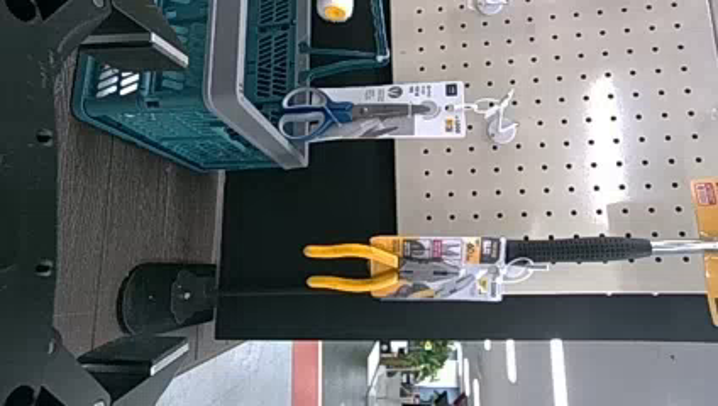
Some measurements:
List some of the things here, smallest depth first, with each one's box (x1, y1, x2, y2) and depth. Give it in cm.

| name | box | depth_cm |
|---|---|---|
| teal plastic basket | [73, 0, 296, 171] | 33.1 |
| white pegboard hook | [500, 257, 549, 284] | 38.0 |
| blue scissors | [278, 88, 430, 140] | 41.2 |
| white pegboard | [391, 0, 718, 293] | 45.3 |
| white pegboard hook | [452, 88, 518, 144] | 46.5 |

